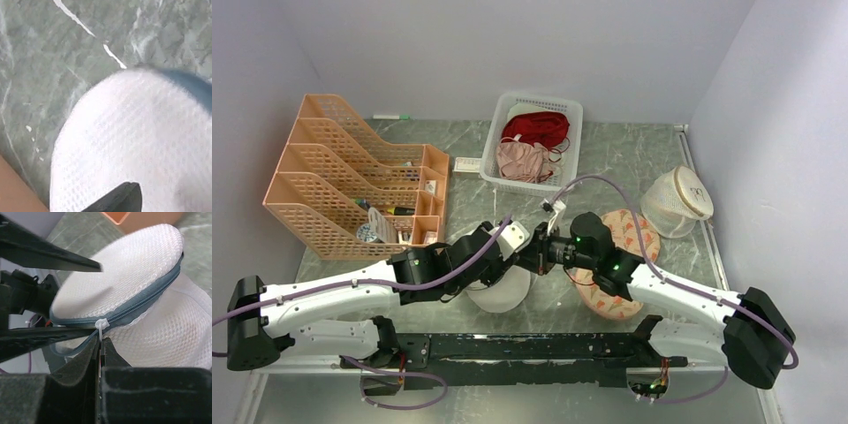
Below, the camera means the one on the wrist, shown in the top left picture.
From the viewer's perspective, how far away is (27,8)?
418mm

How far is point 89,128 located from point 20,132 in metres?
0.235

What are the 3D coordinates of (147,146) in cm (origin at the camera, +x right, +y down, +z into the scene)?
(1.6, 1.5, 15.6)

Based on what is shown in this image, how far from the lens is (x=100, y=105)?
0.586 feet

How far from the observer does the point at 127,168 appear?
16.0cm

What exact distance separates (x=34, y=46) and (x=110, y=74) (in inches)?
3.25

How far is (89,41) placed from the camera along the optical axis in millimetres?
379

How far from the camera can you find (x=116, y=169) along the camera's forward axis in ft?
0.534

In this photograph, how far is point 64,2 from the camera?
39.8cm

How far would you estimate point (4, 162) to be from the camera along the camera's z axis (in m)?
0.403

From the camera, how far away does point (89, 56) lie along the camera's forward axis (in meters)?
0.377

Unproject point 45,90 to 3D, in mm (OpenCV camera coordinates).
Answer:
(-50, -13, 396)

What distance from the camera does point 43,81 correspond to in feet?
1.305

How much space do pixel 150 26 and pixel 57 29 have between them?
8.9 cm

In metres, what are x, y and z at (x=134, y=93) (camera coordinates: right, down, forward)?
(0.012, -0.005, 0.168)

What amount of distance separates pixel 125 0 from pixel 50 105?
4.44 inches
